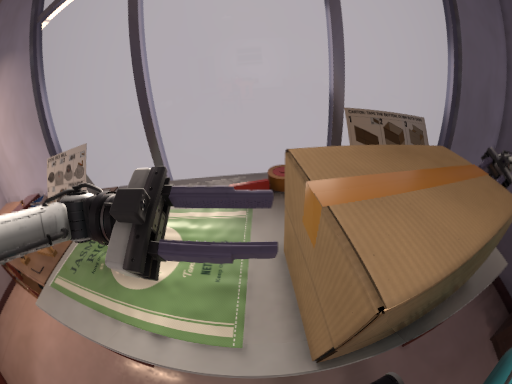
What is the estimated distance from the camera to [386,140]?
576 millimetres

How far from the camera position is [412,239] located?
0.122 m

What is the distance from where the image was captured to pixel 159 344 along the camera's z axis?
0.799 ft

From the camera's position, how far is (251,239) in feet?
1.546

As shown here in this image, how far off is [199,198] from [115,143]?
4.324 feet

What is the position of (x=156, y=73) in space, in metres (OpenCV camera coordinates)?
(-0.575, -0.685, 0.867)

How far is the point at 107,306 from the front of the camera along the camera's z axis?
292 millimetres

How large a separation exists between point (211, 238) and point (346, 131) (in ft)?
3.418

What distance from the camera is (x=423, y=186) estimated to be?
0.601 feet

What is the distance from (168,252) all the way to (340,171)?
0.218 m

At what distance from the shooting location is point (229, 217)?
1.800 ft

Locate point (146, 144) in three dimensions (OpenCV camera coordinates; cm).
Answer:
(-72.0, -31.2, 110.3)

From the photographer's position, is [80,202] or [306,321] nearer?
[80,202]

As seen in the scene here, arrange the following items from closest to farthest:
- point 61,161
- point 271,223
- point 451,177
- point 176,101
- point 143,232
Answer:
point 143,232 < point 451,177 < point 271,223 < point 61,161 < point 176,101

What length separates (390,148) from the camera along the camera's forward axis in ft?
0.965

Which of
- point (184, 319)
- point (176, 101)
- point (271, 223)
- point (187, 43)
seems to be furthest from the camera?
point (176, 101)

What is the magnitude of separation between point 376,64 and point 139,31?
1254 millimetres

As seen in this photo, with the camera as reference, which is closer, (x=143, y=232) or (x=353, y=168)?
(x=143, y=232)

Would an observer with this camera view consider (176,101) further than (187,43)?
Yes

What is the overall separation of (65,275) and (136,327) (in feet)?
1.133

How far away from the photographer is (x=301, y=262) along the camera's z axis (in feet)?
0.880

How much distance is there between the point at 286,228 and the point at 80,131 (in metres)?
1.629

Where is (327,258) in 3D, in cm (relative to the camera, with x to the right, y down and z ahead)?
(6.8, 6.3, 16.7)
